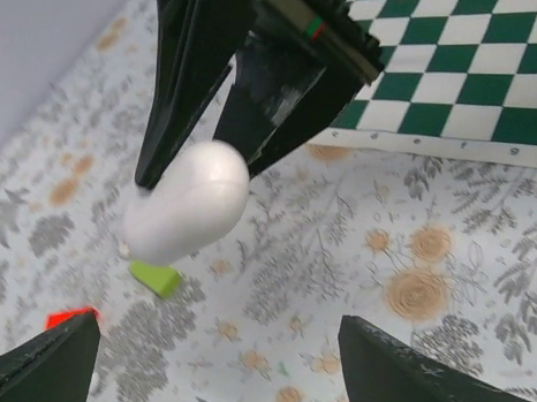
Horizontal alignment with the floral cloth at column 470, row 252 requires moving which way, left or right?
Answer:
Easy: right.
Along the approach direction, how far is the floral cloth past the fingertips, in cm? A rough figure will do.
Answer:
15 centimetres from the fingertips.
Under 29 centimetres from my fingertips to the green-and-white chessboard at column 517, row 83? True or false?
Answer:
false
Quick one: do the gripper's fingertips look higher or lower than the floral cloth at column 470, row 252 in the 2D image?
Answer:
The gripper's fingertips are lower in the 2D image.
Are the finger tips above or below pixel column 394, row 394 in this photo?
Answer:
The finger tips appear above pixel column 394, row 394 in the photo.
